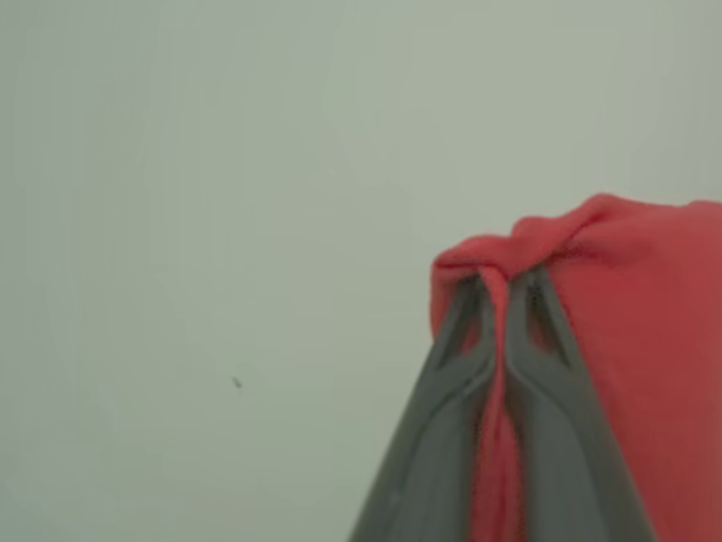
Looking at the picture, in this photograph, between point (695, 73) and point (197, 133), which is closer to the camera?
point (197, 133)

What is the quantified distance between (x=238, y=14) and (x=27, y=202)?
17.2cm

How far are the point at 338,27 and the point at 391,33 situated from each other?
3.8cm

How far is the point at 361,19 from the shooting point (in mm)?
428

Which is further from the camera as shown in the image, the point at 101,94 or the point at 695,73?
the point at 695,73

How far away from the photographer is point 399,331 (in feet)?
1.529

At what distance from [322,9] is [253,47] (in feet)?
0.177

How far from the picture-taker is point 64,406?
1.372ft

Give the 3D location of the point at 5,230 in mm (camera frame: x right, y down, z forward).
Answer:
(-206, -24, 399)

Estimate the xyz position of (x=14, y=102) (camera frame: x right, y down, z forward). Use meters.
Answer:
(-0.200, -0.099, 0.392)

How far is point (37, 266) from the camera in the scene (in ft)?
1.330

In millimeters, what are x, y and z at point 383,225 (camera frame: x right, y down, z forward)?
(17, -34, 453)

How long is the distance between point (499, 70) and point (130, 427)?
36.4 centimetres

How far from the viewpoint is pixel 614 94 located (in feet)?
1.580

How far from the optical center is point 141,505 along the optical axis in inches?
17.18

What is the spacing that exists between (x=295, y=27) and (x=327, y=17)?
0.91 inches

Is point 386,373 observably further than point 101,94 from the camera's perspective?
Yes

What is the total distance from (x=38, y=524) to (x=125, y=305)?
14.8cm

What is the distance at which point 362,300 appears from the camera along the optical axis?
0.457 meters

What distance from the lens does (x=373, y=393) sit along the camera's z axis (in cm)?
46.8

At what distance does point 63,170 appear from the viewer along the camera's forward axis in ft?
1.320
